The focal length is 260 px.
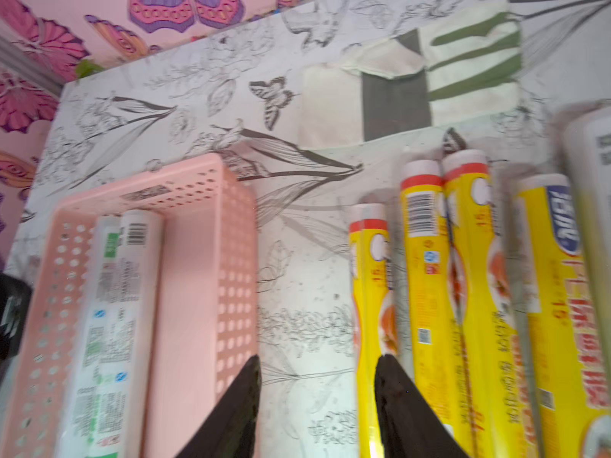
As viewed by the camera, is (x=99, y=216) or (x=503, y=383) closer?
(x=503, y=383)

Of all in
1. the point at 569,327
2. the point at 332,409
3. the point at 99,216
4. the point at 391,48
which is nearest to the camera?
the point at 569,327

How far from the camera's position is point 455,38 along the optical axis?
28.9 cm

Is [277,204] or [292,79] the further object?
[292,79]

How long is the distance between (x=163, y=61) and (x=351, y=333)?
55.8cm

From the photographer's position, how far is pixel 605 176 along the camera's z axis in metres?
0.183

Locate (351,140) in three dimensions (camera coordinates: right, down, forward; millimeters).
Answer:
(57, -102, 312)

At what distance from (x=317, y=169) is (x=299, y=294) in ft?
0.469

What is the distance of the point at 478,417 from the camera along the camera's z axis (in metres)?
0.183

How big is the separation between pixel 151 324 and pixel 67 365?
0.102 meters

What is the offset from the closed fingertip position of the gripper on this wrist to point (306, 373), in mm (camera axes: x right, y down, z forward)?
(-4, 89, 172)

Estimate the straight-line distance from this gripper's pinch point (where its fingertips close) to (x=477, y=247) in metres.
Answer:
0.178

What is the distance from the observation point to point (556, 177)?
198 millimetres

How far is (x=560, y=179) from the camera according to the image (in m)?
0.197

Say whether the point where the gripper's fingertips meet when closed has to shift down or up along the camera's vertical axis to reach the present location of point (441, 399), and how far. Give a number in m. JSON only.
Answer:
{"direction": "down", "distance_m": 0.071}

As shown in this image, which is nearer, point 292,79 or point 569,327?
point 569,327

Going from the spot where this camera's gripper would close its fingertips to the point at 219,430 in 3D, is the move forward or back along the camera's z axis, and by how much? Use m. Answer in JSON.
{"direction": "back", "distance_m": 0.026}

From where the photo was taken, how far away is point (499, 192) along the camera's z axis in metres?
0.243

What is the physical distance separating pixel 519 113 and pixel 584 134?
6.7cm

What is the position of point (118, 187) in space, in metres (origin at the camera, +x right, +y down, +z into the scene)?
(-0.217, -0.046, 0.314)

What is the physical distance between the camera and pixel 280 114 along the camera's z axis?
0.365 m

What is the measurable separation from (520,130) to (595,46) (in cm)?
11.4

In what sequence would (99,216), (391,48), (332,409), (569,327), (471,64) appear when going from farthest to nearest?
(99,216) → (391,48) → (471,64) → (332,409) → (569,327)

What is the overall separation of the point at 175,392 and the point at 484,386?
32.0cm

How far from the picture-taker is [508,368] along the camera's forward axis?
17.9 centimetres

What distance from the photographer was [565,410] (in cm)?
16.6

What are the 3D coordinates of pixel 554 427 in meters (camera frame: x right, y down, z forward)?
(0.172, 0.128, 0.169)
